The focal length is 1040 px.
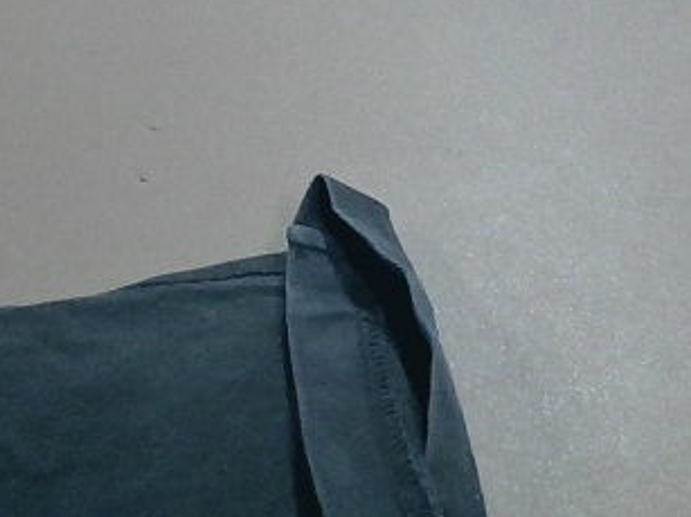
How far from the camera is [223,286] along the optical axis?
0.935ft

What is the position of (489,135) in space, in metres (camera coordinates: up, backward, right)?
(0.037, -0.318, 0.044)

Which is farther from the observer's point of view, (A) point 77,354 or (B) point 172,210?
(B) point 172,210

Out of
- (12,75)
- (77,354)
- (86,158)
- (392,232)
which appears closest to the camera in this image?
(77,354)

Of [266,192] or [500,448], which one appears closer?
[500,448]

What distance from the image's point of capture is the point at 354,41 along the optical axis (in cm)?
34.7

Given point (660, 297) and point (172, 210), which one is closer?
point (660, 297)

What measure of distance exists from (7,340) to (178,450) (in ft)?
0.20

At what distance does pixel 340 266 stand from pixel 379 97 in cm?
6.9

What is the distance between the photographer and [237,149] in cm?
32.0

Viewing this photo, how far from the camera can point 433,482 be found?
0.24 m

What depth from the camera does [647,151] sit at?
309 millimetres

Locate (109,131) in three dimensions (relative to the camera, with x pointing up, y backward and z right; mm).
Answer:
(39, -328, -73)

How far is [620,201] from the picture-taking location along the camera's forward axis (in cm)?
29.8

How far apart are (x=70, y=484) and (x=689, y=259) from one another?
0.17 meters

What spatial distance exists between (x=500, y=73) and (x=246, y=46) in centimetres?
8.3

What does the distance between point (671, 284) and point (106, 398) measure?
0.498 feet

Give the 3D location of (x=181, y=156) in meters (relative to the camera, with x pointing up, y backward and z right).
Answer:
(0.031, -0.320, -0.050)

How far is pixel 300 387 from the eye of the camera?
0.26 metres

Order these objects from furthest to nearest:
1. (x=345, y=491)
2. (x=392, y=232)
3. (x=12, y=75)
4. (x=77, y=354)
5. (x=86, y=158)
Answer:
(x=12, y=75), (x=86, y=158), (x=392, y=232), (x=77, y=354), (x=345, y=491)

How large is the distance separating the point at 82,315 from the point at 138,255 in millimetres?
26

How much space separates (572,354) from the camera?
26.7 centimetres

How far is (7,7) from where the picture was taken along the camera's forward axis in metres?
0.37
